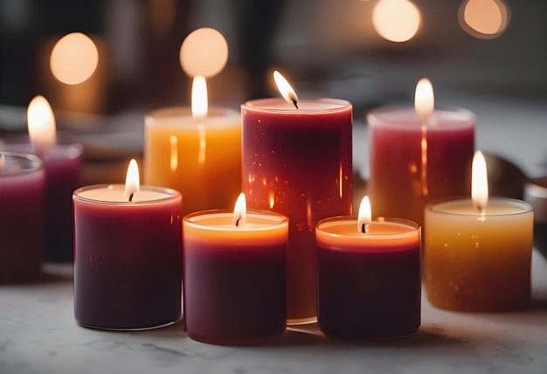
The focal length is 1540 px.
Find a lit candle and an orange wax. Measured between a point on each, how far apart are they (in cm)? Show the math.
Lit candle: at (299, 177), depth: about 95.1 cm
Orange wax: at (478, 254), depth: about 98.2 cm
Offset across the image: about 12.5 cm
Depth offset = 98.2 - 95.1 = 3.1 cm
Total distance = sqrt(offset across the image^2 + depth offset^2) = sqrt(12.5^2 + 3.1^2) = 12.9 cm
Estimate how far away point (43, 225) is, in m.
1.100
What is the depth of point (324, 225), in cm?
94.4
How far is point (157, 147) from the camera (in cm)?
103.6
